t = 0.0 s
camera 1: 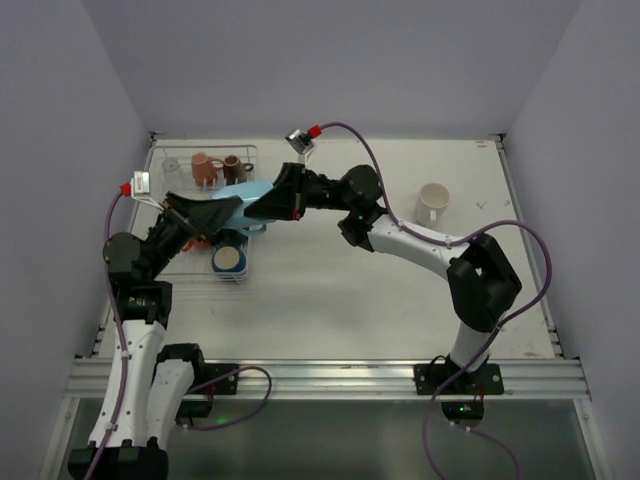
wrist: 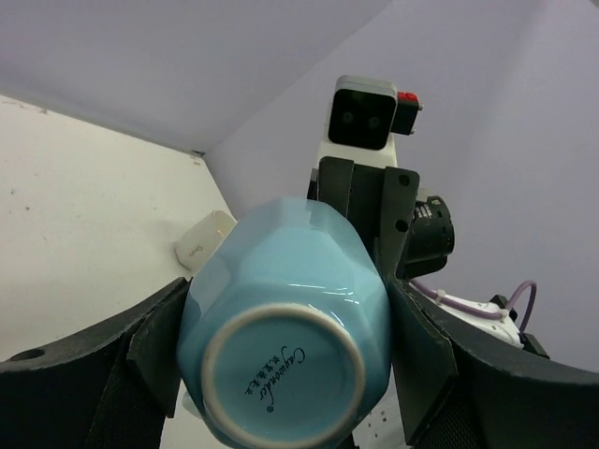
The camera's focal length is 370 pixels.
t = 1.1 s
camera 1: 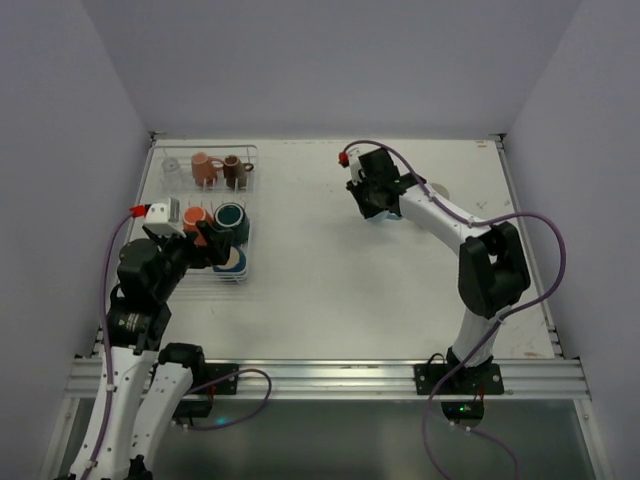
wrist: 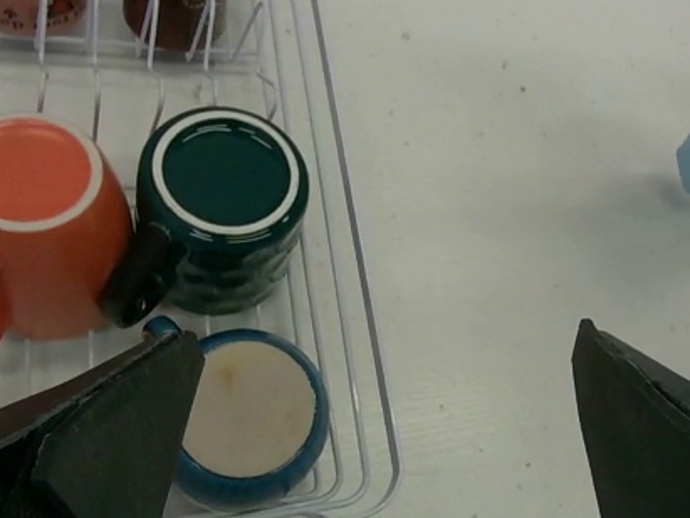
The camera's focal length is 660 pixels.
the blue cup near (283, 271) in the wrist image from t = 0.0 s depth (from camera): 0.11m.
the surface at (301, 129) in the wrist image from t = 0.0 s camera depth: 0.98m.
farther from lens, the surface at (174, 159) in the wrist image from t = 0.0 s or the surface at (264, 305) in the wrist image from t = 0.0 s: The surface at (174, 159) in the wrist image from t = 0.0 s.
